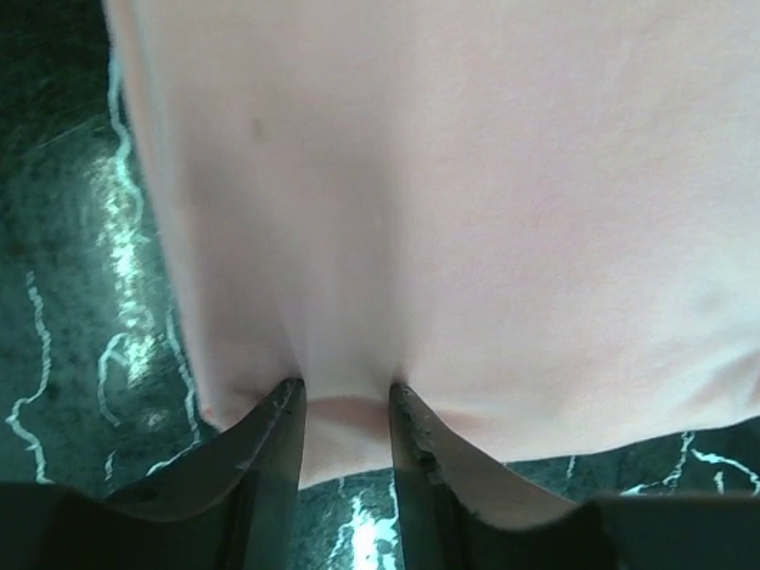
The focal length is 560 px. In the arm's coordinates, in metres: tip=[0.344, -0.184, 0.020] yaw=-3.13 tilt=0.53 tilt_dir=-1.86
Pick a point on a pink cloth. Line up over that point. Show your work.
Pink cloth: pixel (515, 197)
Where the gripper would land: (339, 389)
Error right in the picture ≈ 0.043 m
Error up in the picture ≈ 0.053 m
Picture right, in the arm's axes = (cos(yaw), sin(yaw)) = (cos(-3.13), sin(-3.13)) = (-1.000, -0.012)
Picture up, in the arm's axes = (-sin(yaw), cos(yaw)) = (0.012, -1.000)
Move = error right * picture right + error up * picture up = 0.043 * (-1.000, -0.012) + 0.053 * (0.012, -1.000) = (-0.042, -0.054) m
Goal = tip + move = (0.344, -0.184) + (-0.042, -0.054) = (0.302, -0.238) m
Distance to move = sqrt((-0.042)^2 + (-0.054)^2) = 0.068 m
Already lined up (within 0.02 m)? 0.068 >= 0.02, so no
